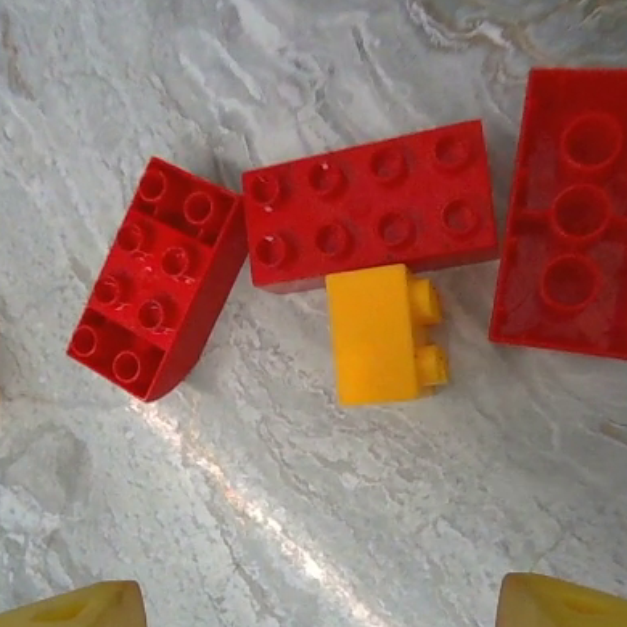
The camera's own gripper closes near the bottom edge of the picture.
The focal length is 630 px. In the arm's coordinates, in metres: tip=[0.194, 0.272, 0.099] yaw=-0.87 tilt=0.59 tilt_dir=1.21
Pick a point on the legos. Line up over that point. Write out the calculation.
Legos: at (372, 206)
Going straight down, the gripper lands at: (415, 516)
Gap right in the image ≈ -0.005 m
Gap up in the image ≈ 0.081 m
Image right, in the arm's axes = (cos(yaw), sin(yaw)) = (cos(-0.87), sin(-0.87)) = (0.645, -0.764)
Image up, in the arm's axes = (-sin(yaw), cos(yaw)) = (0.764, 0.645)
Move = gap right · image right + gap up · image up = -0.005 · (0.645, -0.764) + 0.081 · (0.764, 0.645) = (0.059, 0.056) m
Goal = tip + move = (0.194, 0.272) + (0.059, 0.056) = (0.253, 0.328) m
Length of the move = √(0.059² + 0.056²) = 0.081 m
Lined up before moving (within 0.02 m)? 0.081 ≥ 0.02, so no
